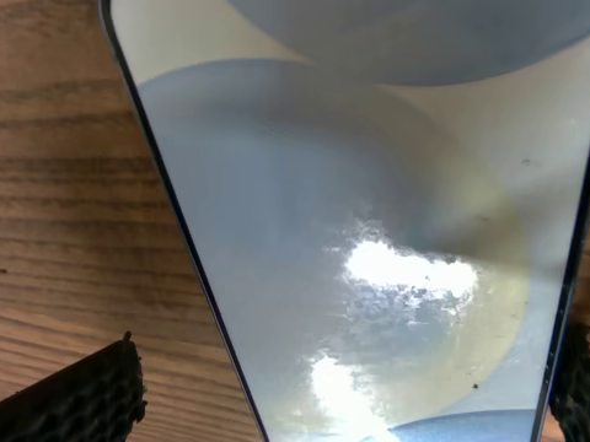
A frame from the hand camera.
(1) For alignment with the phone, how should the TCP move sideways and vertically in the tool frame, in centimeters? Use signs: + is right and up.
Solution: [0.9, 5.6]
